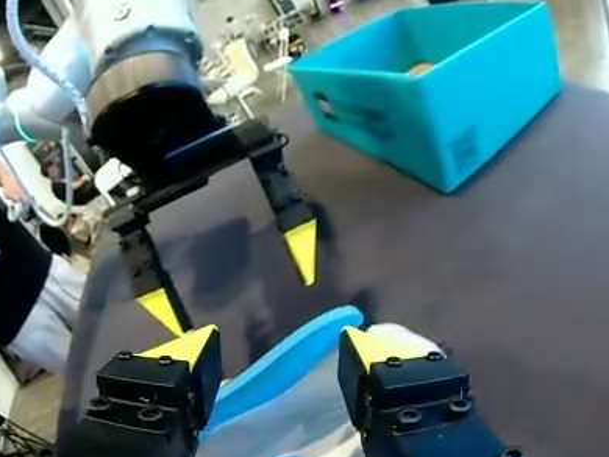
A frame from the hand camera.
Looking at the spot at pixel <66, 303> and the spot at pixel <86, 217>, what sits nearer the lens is the spot at pixel <66, 303>.
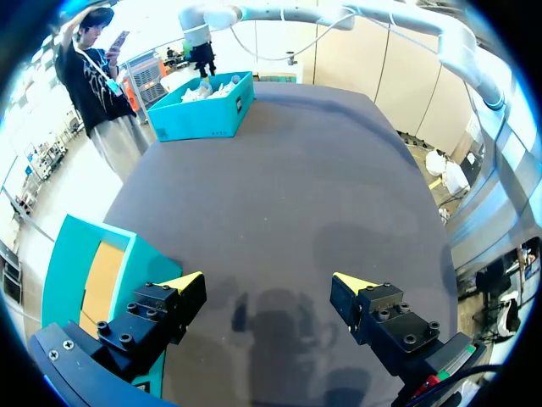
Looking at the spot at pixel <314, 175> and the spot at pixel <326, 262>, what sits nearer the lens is the spot at pixel <326, 262>.
